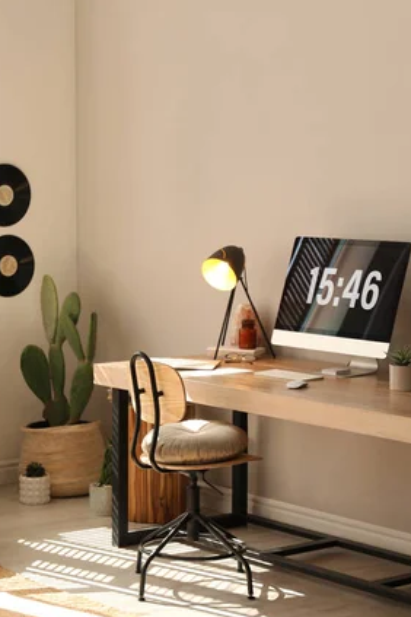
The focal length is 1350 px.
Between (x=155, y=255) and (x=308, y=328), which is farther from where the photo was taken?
(x=155, y=255)

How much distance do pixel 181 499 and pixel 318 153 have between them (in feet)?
5.08

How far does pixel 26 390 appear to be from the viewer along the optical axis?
6555 mm

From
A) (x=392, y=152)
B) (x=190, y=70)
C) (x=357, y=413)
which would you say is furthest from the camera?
(x=190, y=70)

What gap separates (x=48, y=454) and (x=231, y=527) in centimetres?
107

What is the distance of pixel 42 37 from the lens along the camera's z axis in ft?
21.4

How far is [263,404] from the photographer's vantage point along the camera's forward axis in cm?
455

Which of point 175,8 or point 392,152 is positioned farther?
point 175,8

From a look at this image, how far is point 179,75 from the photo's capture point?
5.96 m

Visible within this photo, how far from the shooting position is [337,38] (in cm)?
517

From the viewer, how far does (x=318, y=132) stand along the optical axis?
5.28 meters

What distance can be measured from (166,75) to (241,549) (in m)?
2.27

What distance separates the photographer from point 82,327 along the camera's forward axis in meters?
6.71

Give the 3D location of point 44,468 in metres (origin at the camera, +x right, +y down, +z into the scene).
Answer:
(-0.74, 0.74, 6.19)

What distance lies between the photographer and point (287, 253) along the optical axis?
5.46 meters

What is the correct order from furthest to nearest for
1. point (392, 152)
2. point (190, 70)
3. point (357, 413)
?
point (190, 70), point (392, 152), point (357, 413)

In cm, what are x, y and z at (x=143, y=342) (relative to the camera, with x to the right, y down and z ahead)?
(-29, 16, 632)

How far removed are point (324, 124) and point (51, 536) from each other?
6.48 ft

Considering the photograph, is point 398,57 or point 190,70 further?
point 190,70

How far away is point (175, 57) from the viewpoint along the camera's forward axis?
5977mm

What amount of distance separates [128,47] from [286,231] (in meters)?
1.39

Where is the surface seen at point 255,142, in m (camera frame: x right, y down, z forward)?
(0.21, -0.69, 5.58)

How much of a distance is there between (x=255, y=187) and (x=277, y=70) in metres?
0.49
